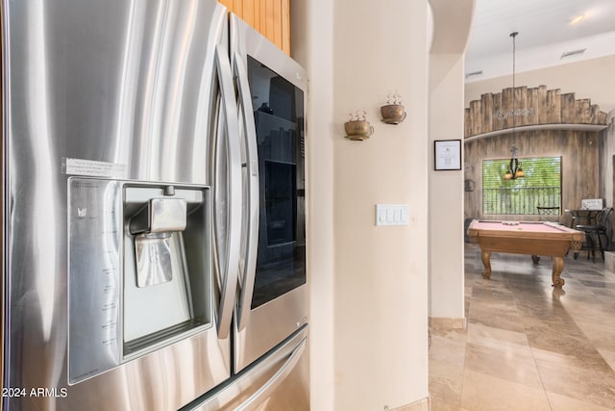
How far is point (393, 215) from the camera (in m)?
1.747
